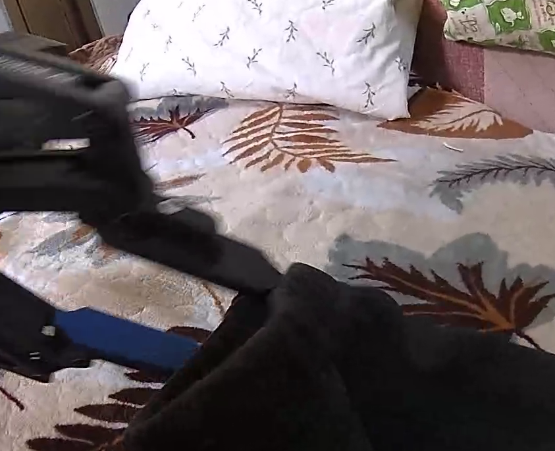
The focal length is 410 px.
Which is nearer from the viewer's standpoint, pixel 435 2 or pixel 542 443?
pixel 542 443

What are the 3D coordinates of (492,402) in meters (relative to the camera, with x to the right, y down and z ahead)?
(0.077, 0.058, 0.119)

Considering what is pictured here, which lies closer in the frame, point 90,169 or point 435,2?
point 90,169

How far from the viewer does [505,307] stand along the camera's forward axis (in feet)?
0.64

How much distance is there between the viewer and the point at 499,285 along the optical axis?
0.682ft

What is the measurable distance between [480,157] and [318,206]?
0.542ft

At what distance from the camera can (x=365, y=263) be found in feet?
0.77

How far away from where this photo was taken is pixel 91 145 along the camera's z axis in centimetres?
9.5

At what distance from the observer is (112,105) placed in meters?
0.09

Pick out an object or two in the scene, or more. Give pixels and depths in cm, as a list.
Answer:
- pants (476,444): 10.8 cm
- white pillow (272,35): 40.2 cm

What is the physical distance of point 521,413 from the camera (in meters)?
0.11

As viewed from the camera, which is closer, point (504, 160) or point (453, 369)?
point (453, 369)

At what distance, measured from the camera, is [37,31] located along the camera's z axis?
83.1 centimetres

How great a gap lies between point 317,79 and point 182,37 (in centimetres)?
17.8

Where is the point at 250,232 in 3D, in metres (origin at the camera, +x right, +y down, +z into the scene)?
(-0.018, 0.005, 0.267)

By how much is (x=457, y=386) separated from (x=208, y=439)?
0.10 m

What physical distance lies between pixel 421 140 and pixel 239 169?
0.553 feet

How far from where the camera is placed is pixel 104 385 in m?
0.18
